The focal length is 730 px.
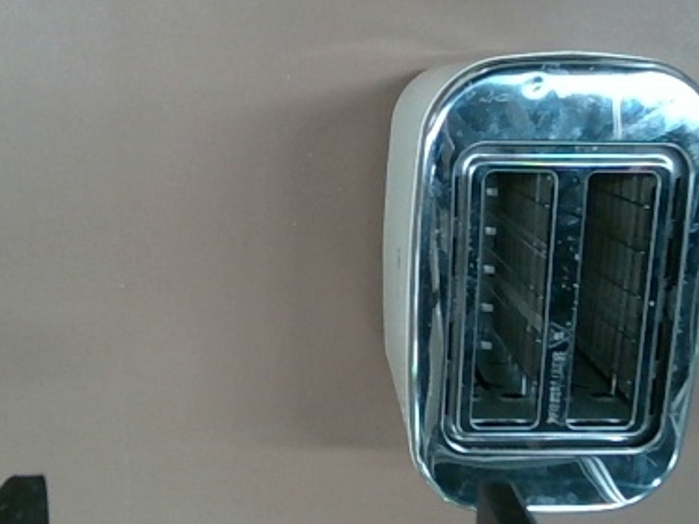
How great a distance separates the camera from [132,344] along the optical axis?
0.563 metres

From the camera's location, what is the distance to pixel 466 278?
0.380m

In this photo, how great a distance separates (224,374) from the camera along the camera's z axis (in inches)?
22.55

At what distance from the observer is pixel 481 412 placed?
1.327 feet

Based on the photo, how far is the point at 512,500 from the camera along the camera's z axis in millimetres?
138

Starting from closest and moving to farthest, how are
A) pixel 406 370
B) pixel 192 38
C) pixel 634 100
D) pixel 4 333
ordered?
pixel 634 100
pixel 406 370
pixel 192 38
pixel 4 333

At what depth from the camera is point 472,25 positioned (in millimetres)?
516

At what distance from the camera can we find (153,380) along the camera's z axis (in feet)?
1.873

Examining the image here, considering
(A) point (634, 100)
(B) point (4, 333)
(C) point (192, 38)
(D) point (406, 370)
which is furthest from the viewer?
(B) point (4, 333)

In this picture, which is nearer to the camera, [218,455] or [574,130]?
[574,130]

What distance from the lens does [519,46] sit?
1.709 ft

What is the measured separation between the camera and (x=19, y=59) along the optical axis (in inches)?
19.91

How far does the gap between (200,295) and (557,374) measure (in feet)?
0.916

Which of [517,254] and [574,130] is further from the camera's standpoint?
[517,254]

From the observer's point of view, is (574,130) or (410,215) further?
(410,215)

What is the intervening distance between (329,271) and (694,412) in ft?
1.038

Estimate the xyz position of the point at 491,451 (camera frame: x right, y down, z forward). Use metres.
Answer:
(0.076, 0.102, 0.400)

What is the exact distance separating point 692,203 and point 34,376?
479 millimetres

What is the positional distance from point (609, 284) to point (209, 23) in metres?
0.319

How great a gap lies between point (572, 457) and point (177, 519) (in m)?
0.348

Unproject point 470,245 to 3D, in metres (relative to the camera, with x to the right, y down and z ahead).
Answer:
(0.061, -0.009, 0.375)

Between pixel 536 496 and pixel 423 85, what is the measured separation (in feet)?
0.807

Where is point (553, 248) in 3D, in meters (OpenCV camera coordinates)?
(0.103, -0.007, 0.375)
